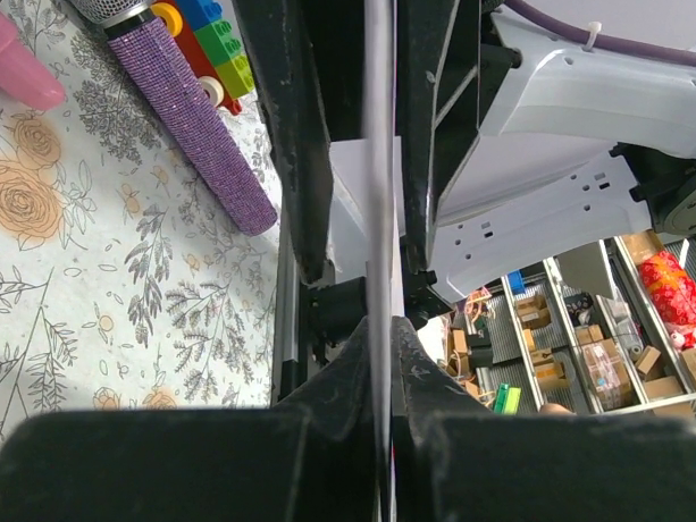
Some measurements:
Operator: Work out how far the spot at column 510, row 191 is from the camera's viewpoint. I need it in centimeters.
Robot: 83.4 cm
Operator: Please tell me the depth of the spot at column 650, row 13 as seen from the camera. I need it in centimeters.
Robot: 60.6 cm
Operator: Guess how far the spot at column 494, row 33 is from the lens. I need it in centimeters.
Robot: 27.2 cm
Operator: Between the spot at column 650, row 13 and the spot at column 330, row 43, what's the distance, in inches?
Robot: 25.7 in
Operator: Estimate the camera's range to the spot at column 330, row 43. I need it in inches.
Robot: 6.3 in
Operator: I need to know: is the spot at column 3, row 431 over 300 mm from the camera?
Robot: no
